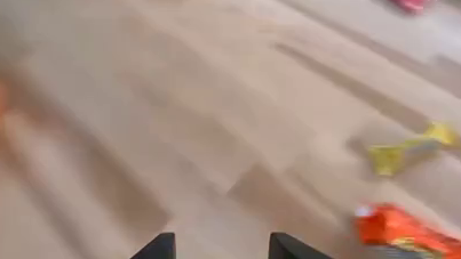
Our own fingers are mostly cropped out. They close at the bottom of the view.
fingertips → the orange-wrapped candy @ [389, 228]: 186 millimetres
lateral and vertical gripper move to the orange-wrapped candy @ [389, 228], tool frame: right 121 millimetres; down 60 millimetres
